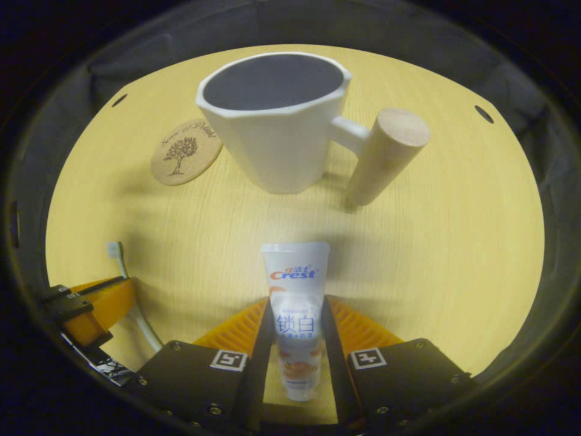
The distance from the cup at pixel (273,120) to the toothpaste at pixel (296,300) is 11 cm.
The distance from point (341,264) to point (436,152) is 16 cm.
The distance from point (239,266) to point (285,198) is 6 cm.
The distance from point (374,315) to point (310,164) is 13 cm.
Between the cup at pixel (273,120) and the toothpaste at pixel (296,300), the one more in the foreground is the cup.
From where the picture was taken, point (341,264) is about 13 cm away.
